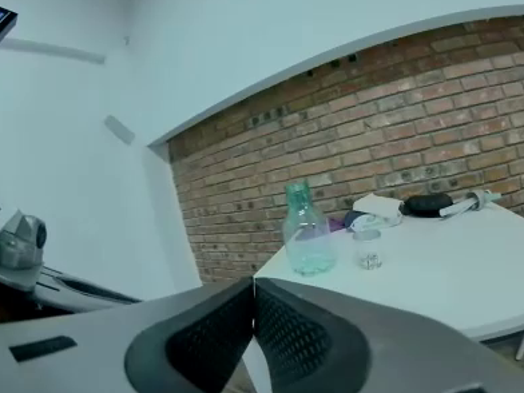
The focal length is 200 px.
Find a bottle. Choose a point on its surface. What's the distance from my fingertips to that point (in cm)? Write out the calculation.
Where the fingertips would meet: at (239, 271), depth ≈ 10.7 cm
Bottle: at (306, 226), depth ≈ 47.5 cm
Forward = object depth - fingertip depth = 47.5 - 10.7 = 36.8 cm
Right of the fingertips ≈ 13.9 cm
Down from the fingertips ≈ 6.8 cm
Distance = sqrt(forward^2 + right^2 + down^2) = sqrt(36.8^2 + 13.9^2 + 6.8^2) = 39.9 cm
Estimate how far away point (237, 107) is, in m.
1.025
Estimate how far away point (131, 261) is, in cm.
106.7
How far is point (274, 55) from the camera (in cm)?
73.8
